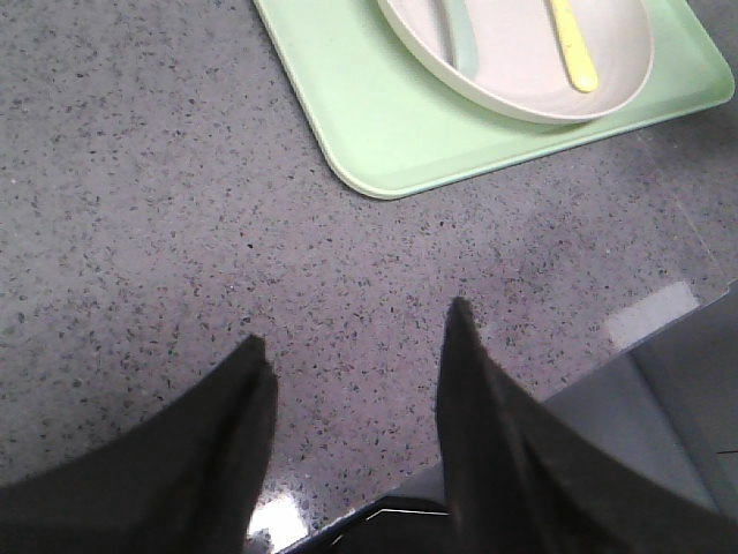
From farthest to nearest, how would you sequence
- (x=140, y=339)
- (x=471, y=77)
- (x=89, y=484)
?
(x=471, y=77)
(x=140, y=339)
(x=89, y=484)

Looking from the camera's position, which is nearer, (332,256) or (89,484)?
(89,484)

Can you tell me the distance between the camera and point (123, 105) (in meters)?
0.29

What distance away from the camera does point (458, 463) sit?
0.11 m

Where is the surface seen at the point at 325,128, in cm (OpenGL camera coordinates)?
(-2.5, 6.8, -31.5)

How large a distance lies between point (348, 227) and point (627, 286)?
183 mm

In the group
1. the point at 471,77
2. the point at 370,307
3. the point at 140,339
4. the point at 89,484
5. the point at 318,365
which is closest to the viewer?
the point at 89,484

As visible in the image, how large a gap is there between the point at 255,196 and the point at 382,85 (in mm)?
113

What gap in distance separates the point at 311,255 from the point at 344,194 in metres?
0.04

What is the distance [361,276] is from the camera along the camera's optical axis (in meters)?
0.29

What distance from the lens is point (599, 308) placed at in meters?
0.34

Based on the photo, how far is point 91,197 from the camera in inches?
10.34

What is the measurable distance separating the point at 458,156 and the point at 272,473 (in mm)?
207

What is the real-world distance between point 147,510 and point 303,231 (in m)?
0.23

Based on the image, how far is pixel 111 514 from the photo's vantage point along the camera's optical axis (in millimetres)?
61

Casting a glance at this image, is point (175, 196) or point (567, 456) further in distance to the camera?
point (175, 196)

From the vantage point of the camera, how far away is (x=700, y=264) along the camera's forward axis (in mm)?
384

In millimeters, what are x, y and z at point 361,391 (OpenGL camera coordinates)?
(-4, -67, -271)

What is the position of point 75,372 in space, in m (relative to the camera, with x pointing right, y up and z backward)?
(-0.121, -0.049, -0.233)

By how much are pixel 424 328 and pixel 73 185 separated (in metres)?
0.18

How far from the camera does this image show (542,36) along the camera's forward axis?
1.367 ft

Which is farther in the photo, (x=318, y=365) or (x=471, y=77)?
(x=471, y=77)

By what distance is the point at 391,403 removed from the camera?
10.78 inches
